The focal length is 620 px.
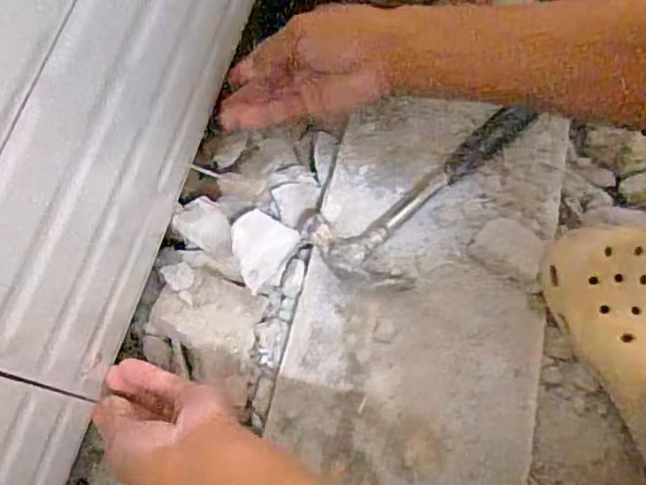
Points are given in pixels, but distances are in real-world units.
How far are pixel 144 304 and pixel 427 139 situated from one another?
0.947 feet

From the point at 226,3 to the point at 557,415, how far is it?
0.41 meters

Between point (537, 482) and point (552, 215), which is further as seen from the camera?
point (552, 215)

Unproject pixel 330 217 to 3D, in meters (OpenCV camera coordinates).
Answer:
(0.004, -0.021, 0.527)

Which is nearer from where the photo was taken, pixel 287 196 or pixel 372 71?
pixel 372 71

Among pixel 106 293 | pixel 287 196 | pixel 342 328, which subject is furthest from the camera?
pixel 287 196

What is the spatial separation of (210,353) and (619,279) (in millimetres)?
313

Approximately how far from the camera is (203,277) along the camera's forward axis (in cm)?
54.0

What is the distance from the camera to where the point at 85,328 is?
0.39m

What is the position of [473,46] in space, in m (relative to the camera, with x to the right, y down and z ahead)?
(0.098, -0.130, 0.426)

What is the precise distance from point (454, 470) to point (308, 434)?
0.11m

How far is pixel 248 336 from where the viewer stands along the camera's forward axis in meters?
0.51

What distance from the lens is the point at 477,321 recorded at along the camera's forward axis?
0.51m

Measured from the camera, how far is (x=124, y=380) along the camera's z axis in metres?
0.43

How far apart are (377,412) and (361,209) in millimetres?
168

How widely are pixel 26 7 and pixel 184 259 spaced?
333 mm

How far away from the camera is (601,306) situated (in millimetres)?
477

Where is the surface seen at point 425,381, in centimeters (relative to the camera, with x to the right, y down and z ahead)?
(7.8, 10.9, 49.3)

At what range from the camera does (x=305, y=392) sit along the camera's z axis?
480mm

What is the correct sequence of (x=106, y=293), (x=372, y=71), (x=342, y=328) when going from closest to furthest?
(x=106, y=293)
(x=372, y=71)
(x=342, y=328)

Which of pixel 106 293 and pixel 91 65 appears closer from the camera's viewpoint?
pixel 91 65

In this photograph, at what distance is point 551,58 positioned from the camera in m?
0.41

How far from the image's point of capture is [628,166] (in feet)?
1.78
